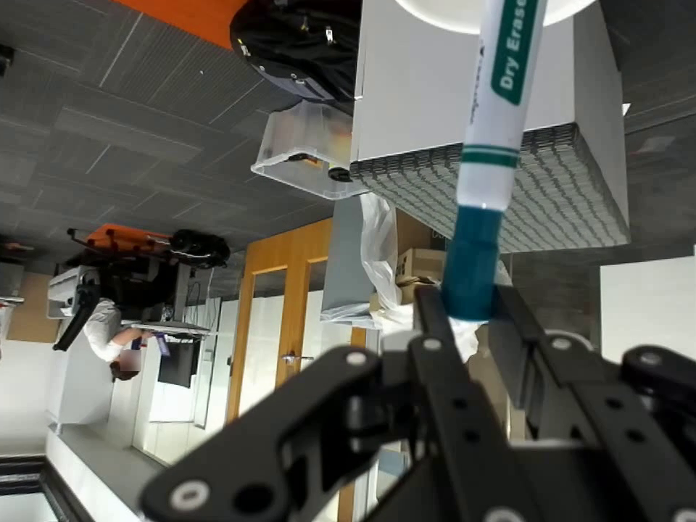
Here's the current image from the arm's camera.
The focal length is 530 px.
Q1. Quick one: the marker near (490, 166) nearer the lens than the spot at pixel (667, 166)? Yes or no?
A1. Yes.

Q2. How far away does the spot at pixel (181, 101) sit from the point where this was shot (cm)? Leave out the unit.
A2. 219.0

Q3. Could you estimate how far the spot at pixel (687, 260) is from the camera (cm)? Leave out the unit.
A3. 344.9

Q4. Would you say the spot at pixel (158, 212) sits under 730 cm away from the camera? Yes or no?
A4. Yes.

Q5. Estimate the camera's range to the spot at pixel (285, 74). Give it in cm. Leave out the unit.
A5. 151.6

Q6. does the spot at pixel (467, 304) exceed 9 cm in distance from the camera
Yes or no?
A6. Yes.

